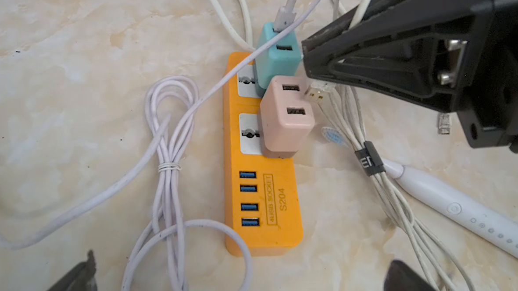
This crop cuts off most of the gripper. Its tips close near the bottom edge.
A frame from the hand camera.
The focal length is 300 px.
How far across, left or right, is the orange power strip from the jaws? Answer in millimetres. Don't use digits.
Right by fourteen millimetres
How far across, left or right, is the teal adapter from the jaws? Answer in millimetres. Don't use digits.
Right by twenty-seven millimetres
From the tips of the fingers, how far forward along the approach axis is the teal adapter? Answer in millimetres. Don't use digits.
One hundred forty-two millimetres
